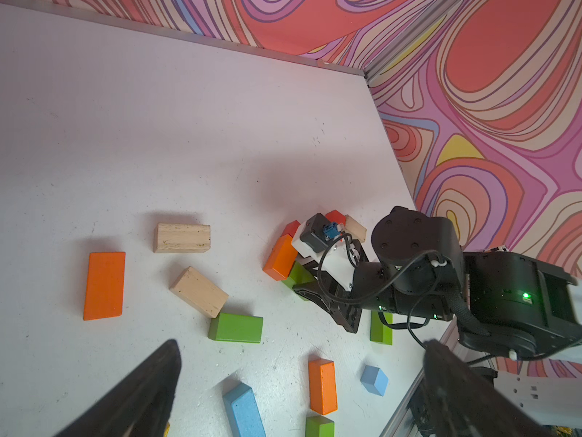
In the end effector frame, the vertical misalignment between the approach axis and the light blue brick seen at <375, 381> is 330 millimetres down.
To center on the orange brick seen at <106, 263>, the arm must translate left.
The TCP must translate sideways to align with the light blue brick seen at <375, 381>, by 130 millimetres to the right.
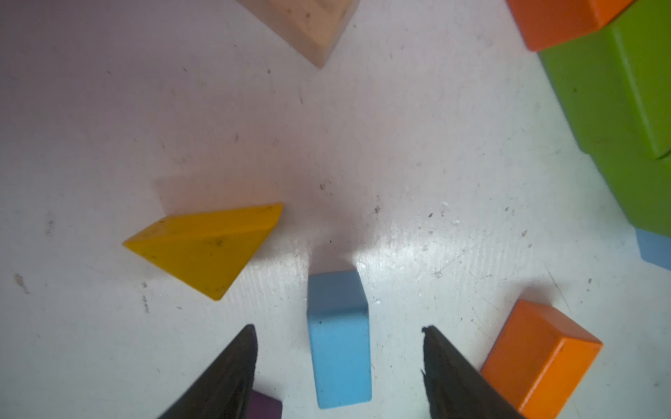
In the end effector frame, the vertical misalignment between the approach axis and the plain wooden block seen at <311, 22> is 103 millimetres up.
To center on the large orange brick seen at <543, 354>, the arm must translate right.
The TCP must translate sideways to align with the light blue block seen at <339, 328>, by 1 millimetre to the right.
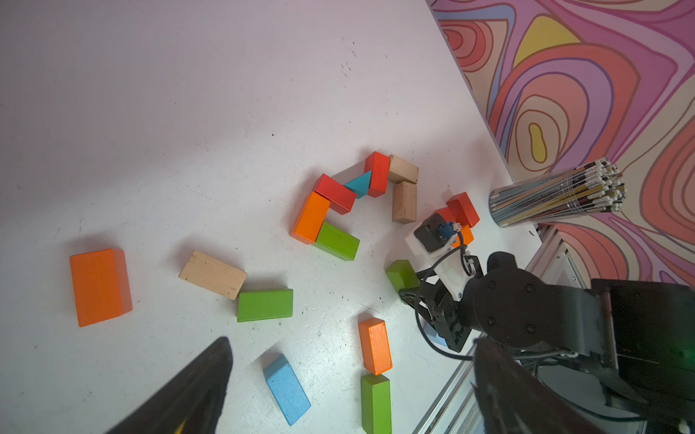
In the end effector frame, the vertical misalignment between the approach axis and the light blue block seen at <281, 378> is 188 millimetres down.
To center on the light blue block seen at <281, 378>, the arm must translate left.
The TCP must translate sideways to align with the plain wooden block seen at <206, 272>, by 150 millimetres to the left.
